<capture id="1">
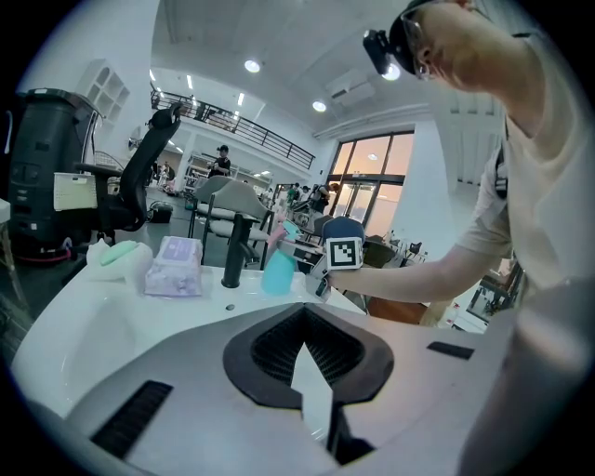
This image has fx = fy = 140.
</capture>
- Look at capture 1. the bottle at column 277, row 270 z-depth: 1.1 ft
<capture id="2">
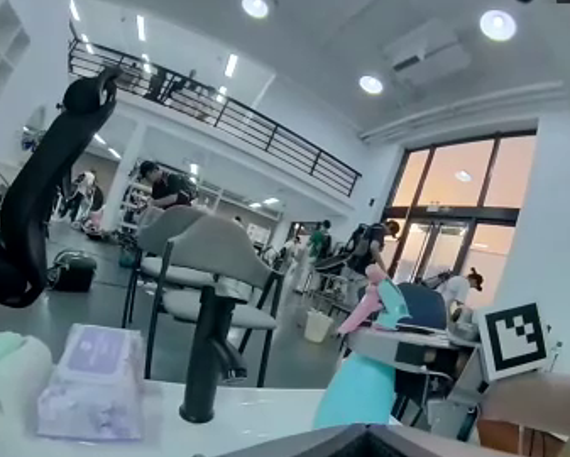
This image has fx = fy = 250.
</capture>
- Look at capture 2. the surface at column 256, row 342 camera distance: 6.8 ft
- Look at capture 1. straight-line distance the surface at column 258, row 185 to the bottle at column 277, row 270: 23.0 ft
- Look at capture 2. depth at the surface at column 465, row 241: 12.3 ft
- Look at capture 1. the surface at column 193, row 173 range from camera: 15.3 ft
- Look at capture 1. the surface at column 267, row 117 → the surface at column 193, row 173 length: 12.6 ft
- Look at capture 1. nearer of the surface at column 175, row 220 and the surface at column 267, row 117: the surface at column 175, row 220
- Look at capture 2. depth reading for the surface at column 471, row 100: 13.0 ft
